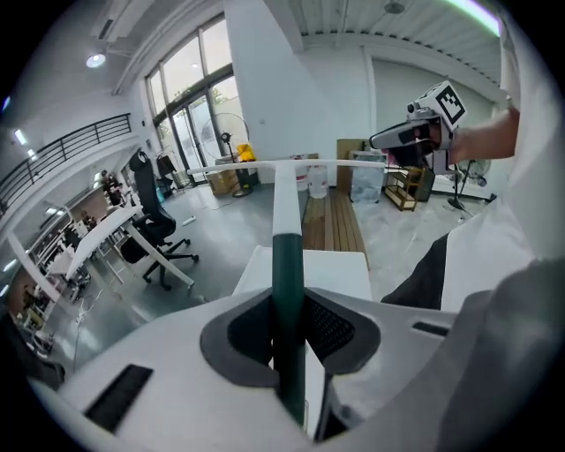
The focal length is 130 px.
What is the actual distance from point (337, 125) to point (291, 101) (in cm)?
87.2

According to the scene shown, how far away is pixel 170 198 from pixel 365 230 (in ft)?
15.802

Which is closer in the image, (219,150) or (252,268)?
(252,268)

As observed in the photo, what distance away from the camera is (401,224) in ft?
4.840

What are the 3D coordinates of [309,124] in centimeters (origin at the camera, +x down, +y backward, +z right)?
(-170.4, -195.0, 42.9)

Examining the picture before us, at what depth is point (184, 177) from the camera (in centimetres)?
342.0

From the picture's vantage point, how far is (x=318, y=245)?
1.211 m

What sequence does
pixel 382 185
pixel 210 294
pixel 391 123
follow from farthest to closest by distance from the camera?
pixel 382 185, pixel 391 123, pixel 210 294

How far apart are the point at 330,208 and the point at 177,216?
2.612 m

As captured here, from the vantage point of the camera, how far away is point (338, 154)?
210.8 cm

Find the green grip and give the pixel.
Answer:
(287,305)

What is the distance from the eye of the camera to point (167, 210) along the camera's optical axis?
2.477m

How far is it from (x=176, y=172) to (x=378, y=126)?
206.24 inches

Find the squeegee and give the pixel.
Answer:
[284, 266]

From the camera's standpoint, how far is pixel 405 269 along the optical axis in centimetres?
99.8

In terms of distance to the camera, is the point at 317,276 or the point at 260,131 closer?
the point at 317,276

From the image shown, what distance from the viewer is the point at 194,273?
40.43 inches

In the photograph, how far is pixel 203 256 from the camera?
1.185 metres

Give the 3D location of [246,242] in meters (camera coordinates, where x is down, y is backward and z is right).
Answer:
(0.178, -1.282, -0.371)
